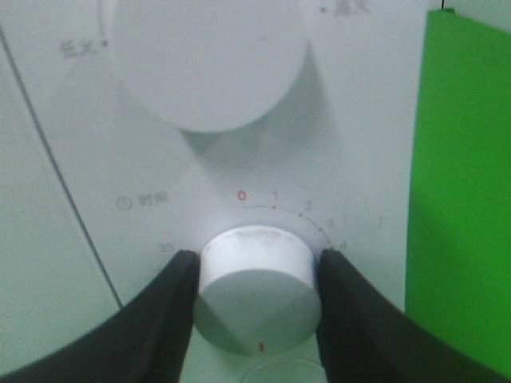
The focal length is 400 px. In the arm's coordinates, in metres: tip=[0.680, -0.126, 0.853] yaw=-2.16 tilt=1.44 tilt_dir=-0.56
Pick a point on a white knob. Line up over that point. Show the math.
White knob: pixel (208, 64)
Spot straight below the gripper: (256, 280)
Gap right in the picture: about 0.001 m
Gap up in the picture: about -0.012 m (measured parallel to the ground, though from here the point appears above the landing spot)
Picture right, in the arm's axes = (cos(yaw), sin(yaw)) = (cos(-2.16), sin(-2.16)) = (-0.556, -0.831)
Picture up, in the arm's axes = (-sin(yaw), cos(yaw)) = (0.831, -0.556)
Move = gap right * picture right + gap up * picture up = 0.001 * (-0.556, -0.831) + (-0.012) * (0.831, -0.556) = (-0.011, 0.006) m
Target = tip + move = (0.680, -0.126) + (-0.011, 0.006) = (0.669, -0.120) m
Length of the move = sqrt((-0.011)^2 + 0.006^2) = 0.013 m
Already lined up (within 0.02 m)? 0.013 < 0.02, so yes
